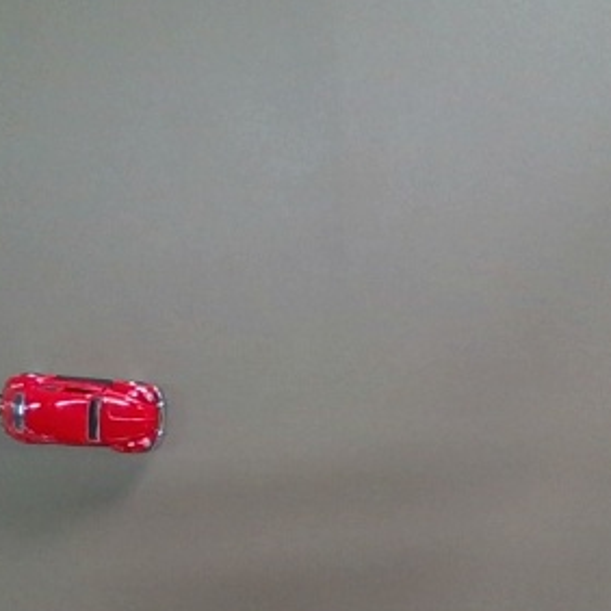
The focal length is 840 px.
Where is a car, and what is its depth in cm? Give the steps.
Location: (44, 408)
Edges: (79, 444), (84, 377)
Size in pixels = sqrt((84 - 79)**2 + (444 - 377)**2) = 67 px
True size ~ 4.4 cm
Distance = focal length * true size / size in pixels = 840 * 4.4 / 67 = 55.2 cm
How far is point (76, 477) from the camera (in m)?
0.587
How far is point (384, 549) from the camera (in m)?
0.593
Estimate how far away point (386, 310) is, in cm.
56.7
